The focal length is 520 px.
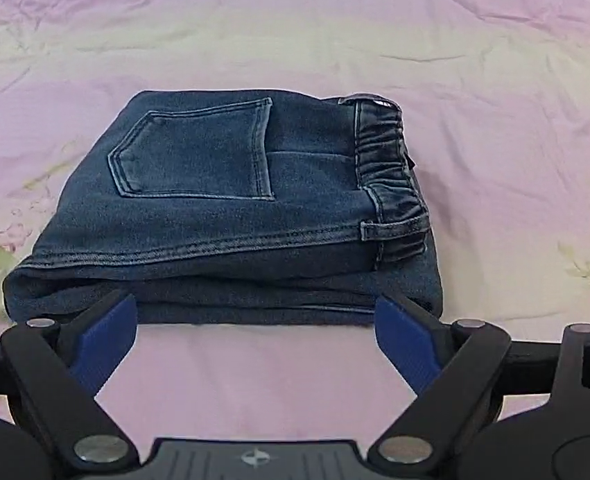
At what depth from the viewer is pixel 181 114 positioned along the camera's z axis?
0.49m

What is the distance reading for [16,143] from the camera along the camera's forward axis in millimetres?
514

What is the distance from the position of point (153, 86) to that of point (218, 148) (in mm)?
224

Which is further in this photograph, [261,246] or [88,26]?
[88,26]

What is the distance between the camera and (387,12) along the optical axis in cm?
77.1

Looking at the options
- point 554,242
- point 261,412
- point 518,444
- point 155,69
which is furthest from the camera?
point 155,69

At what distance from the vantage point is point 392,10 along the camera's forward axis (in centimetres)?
77.1

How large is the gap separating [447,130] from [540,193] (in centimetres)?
13.1

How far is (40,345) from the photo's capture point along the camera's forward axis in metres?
0.09

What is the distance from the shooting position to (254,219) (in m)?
0.34

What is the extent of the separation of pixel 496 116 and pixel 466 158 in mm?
102

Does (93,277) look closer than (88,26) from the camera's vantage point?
Yes

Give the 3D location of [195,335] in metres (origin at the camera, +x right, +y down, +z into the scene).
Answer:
(-0.064, 0.064, 0.333)

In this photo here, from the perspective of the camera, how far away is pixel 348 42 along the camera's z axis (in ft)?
2.26

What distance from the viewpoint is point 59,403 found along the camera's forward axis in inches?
2.79

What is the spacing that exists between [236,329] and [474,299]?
17.9 cm

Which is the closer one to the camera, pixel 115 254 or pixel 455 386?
pixel 455 386

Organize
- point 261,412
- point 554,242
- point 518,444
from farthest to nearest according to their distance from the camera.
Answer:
point 554,242
point 261,412
point 518,444

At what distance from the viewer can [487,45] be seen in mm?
695

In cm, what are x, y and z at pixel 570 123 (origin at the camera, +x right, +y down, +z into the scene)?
(34.2, -13.1, 55.6)

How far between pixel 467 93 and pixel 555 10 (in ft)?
1.23

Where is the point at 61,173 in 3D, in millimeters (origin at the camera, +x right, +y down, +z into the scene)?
(-230, -62, 468)

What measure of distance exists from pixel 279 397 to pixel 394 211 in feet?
0.49
